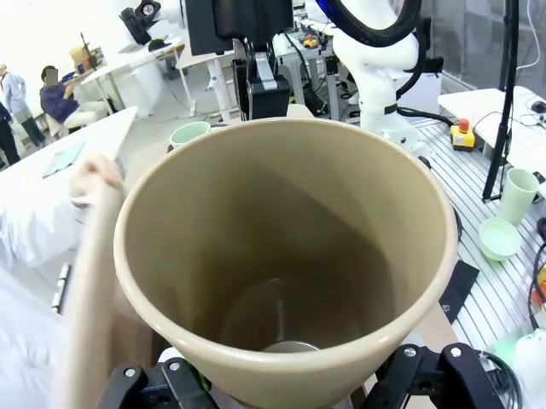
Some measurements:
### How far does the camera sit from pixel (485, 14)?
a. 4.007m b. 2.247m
b

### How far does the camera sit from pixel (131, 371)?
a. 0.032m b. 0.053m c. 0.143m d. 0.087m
d

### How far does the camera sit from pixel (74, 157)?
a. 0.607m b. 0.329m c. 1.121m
c

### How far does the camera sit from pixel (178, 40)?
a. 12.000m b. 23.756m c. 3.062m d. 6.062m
c

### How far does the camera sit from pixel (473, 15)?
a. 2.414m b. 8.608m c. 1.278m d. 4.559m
a

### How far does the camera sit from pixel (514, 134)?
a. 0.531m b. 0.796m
b

